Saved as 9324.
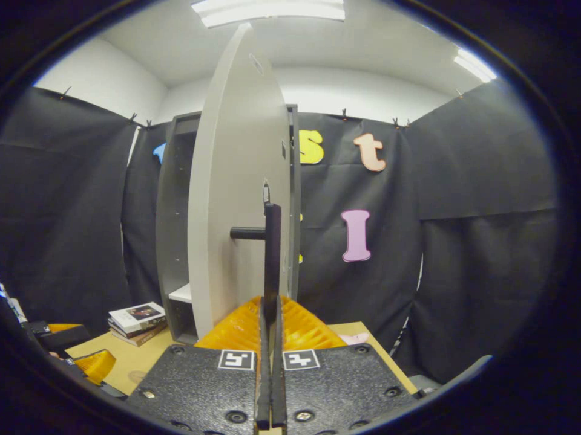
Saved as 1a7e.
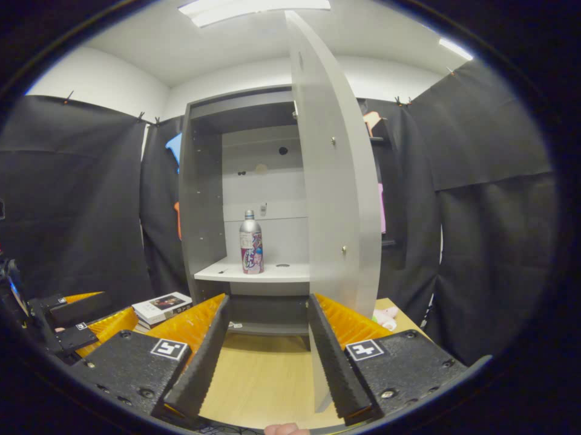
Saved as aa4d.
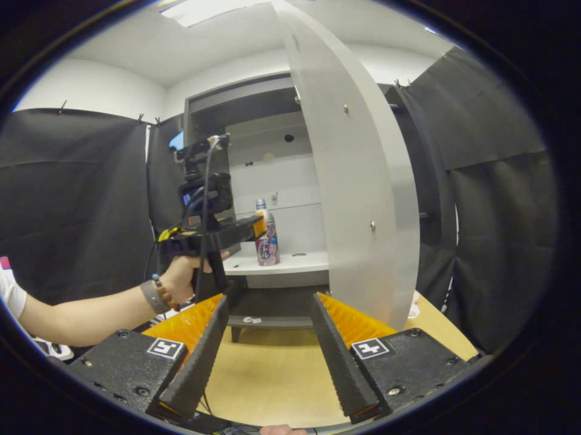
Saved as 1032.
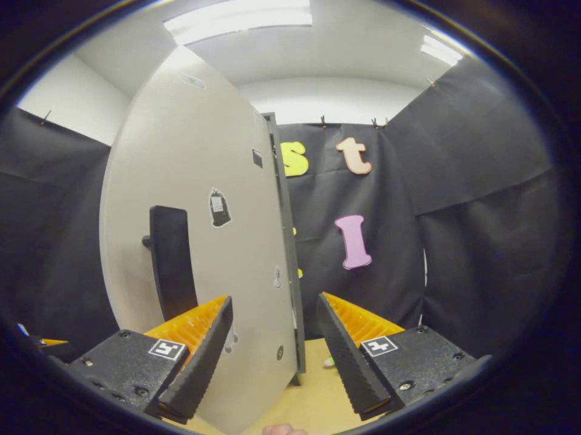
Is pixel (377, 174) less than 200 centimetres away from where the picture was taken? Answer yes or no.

yes

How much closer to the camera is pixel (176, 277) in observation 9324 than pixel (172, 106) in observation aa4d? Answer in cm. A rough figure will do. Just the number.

63

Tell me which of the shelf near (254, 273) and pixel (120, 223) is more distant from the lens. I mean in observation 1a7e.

pixel (120, 223)

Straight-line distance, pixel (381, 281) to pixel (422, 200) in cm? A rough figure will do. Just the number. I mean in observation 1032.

52

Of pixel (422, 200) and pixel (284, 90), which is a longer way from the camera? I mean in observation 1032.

pixel (284, 90)

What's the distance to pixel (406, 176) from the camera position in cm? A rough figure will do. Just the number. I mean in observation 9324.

96

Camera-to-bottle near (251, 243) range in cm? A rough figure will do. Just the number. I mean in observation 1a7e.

52

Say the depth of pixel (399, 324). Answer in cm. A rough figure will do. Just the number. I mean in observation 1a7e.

58

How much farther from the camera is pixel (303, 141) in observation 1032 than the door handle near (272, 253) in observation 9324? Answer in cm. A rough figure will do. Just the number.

94

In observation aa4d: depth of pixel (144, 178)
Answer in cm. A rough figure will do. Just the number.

95

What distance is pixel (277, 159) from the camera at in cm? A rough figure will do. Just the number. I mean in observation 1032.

45

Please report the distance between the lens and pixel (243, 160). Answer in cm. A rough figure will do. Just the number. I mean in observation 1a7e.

75

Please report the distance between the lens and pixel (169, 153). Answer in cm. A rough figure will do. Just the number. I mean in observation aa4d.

99

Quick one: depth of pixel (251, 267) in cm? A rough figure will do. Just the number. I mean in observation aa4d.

53

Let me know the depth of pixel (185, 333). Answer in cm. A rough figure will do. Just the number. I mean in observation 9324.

48

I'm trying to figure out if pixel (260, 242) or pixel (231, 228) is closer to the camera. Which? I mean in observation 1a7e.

pixel (260, 242)

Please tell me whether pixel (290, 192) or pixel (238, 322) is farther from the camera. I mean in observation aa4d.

pixel (290, 192)

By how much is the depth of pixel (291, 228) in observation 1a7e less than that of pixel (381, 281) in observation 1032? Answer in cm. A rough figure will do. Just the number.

13

